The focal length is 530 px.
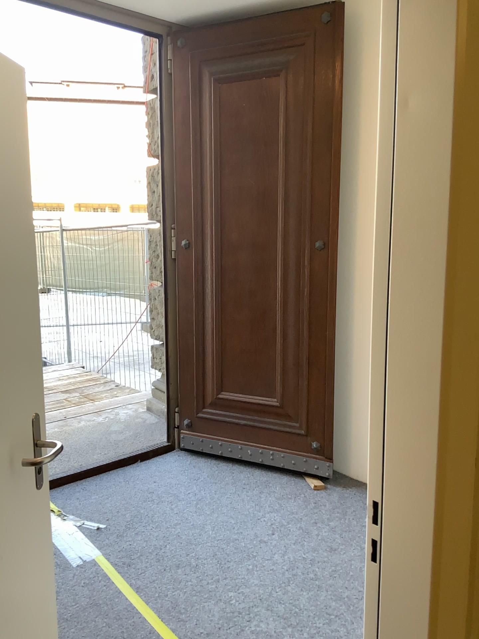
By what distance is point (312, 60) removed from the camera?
3.07 m

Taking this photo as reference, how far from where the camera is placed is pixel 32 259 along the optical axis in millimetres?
1346

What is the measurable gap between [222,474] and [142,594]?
1.25 meters

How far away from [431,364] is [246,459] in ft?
9.50

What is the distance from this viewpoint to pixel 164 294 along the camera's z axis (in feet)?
12.4

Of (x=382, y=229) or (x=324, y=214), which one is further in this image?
(x=324, y=214)

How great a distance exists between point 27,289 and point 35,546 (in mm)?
711

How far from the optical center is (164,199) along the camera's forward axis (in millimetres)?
3631

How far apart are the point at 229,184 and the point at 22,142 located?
2.22m

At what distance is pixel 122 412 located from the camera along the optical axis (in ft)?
15.2

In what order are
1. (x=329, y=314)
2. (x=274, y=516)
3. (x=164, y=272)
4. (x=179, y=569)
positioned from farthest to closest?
(x=164, y=272)
(x=329, y=314)
(x=274, y=516)
(x=179, y=569)

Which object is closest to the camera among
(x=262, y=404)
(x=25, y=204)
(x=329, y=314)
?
(x=25, y=204)

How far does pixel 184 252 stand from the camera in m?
3.64

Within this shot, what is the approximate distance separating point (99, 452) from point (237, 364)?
119 centimetres

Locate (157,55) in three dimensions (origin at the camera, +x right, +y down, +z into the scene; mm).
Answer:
(-539, -1705, 3510)

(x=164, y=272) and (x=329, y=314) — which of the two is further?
(x=164, y=272)

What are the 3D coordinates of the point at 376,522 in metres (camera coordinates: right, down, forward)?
(0.27, 0.40, 1.02)

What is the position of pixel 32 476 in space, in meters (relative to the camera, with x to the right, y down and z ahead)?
(-0.55, 0.44, 1.41)

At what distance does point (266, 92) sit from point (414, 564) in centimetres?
289

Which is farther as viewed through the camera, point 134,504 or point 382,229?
point 134,504

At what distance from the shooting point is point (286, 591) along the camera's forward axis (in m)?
2.34

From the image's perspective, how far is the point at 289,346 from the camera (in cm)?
335

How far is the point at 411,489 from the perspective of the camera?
3.11 ft
